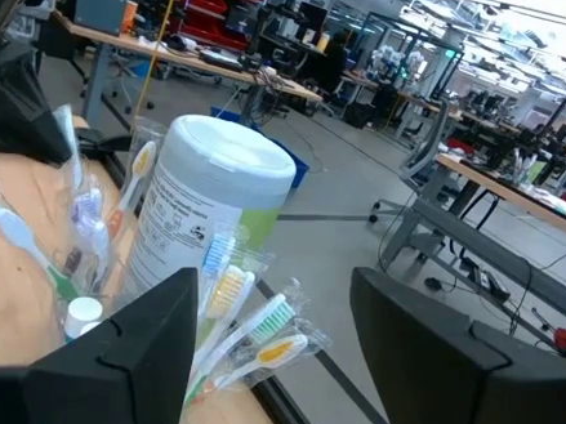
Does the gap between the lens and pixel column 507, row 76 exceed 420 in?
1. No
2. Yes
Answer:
1
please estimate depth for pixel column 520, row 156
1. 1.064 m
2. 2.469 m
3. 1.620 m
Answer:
2
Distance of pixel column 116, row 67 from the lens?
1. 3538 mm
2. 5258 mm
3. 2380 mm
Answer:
1
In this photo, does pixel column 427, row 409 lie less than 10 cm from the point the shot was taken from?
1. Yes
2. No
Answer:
1
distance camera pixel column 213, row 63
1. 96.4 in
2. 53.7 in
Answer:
1
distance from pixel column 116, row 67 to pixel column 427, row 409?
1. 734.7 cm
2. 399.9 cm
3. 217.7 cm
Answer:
2
